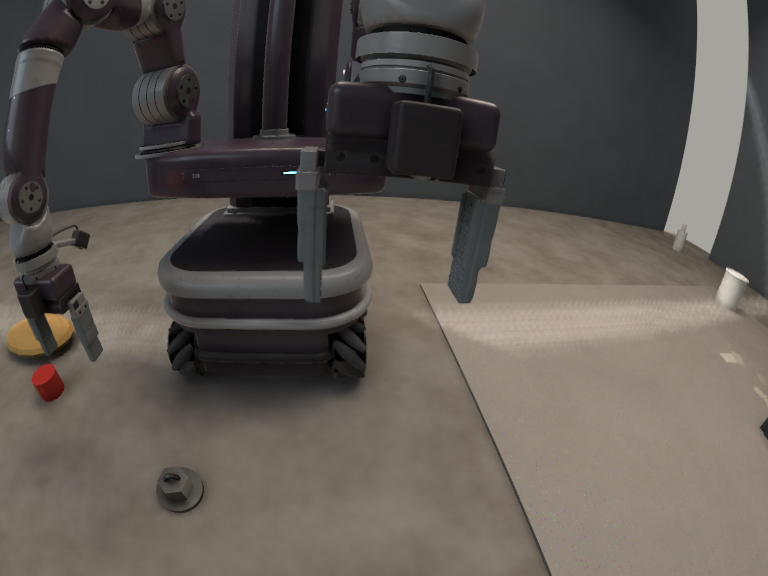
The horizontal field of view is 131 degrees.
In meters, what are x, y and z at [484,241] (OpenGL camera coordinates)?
(0.065, 0.030, -0.211)

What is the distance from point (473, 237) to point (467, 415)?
0.478m

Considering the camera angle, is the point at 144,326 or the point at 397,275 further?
the point at 397,275

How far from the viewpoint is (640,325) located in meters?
0.898

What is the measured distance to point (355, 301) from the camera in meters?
0.578

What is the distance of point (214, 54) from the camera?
139.9cm

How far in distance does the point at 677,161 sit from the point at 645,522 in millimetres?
3241

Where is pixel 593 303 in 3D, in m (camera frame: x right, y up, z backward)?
(0.721, -0.053, -1.005)

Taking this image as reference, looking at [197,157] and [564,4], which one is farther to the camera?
[564,4]

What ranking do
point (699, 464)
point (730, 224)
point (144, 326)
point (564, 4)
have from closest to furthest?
point (699, 464)
point (144, 326)
point (564, 4)
point (730, 224)

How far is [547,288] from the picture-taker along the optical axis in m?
1.071

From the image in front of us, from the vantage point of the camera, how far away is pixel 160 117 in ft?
1.429

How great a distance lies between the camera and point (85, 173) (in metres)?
1.530

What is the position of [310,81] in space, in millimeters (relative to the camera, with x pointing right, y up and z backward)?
(-156, 439, -613)

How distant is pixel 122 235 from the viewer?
122.4 centimetres

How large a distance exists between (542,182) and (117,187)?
9.370ft

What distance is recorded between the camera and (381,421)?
0.566 meters

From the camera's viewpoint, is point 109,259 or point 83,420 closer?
point 83,420

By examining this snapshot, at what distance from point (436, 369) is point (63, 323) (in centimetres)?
95.2

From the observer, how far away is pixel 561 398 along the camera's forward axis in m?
0.620

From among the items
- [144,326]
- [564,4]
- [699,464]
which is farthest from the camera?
[564,4]

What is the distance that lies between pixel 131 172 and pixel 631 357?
260.7 centimetres

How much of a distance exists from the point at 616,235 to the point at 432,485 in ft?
7.290
